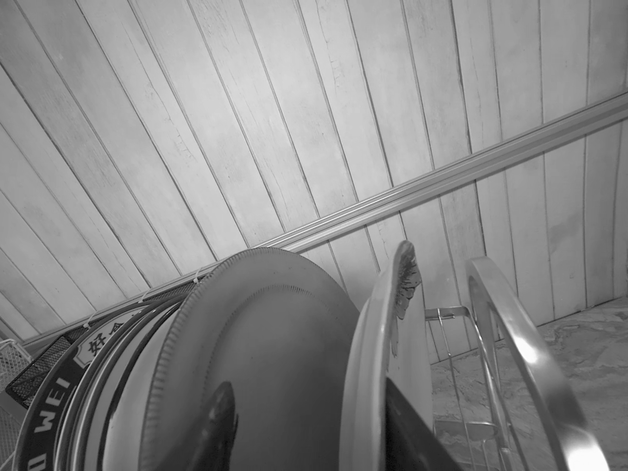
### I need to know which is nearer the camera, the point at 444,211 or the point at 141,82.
The point at 141,82.

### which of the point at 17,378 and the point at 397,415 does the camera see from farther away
The point at 17,378.

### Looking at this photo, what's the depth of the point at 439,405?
Roughly 50.5 cm.

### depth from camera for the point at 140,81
Roughly 39.5 cm.

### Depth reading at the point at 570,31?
Roughly 41.3 cm.

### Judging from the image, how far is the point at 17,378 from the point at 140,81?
Roughly 45.6 cm.

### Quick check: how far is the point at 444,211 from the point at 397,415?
Roughly 48.5 cm.

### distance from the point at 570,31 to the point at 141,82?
Roughly 64.2 cm.

